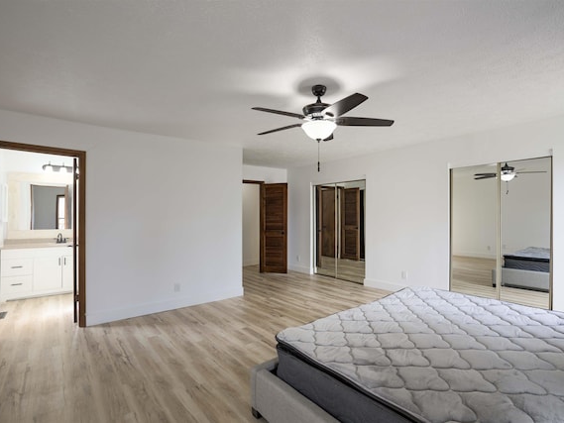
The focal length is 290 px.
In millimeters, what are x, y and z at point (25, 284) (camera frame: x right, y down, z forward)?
(-4024, 1151, 4590)

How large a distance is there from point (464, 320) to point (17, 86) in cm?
415

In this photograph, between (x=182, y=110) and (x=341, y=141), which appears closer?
(x=182, y=110)

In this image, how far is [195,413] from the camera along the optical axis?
1974 millimetres

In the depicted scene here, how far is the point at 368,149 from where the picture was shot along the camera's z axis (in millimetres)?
4972

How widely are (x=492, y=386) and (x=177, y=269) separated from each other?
385 cm

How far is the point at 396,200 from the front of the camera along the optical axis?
16.2 feet

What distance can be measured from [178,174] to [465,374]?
397 centimetres

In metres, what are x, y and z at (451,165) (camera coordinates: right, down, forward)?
(2.53, -0.68, 4.26)

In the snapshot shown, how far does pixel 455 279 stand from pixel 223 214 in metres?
3.68

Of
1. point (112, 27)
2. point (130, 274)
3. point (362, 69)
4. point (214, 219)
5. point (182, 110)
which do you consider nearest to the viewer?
point (112, 27)

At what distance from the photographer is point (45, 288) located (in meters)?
4.75

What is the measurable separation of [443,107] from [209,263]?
375 centimetres

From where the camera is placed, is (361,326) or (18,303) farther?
(18,303)

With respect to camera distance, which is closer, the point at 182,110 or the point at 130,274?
the point at 182,110

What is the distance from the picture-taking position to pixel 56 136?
3413 mm

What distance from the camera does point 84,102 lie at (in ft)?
9.49

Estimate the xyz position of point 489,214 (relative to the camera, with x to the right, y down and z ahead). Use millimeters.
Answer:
(2903, 42, 3988)

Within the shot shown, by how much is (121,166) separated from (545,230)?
540 cm

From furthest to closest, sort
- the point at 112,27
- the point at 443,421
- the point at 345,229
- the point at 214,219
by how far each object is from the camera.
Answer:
1. the point at 345,229
2. the point at 214,219
3. the point at 112,27
4. the point at 443,421

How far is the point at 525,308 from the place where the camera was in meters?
2.39

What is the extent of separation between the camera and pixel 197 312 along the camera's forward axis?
13.1 ft

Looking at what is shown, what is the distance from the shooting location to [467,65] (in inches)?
85.3
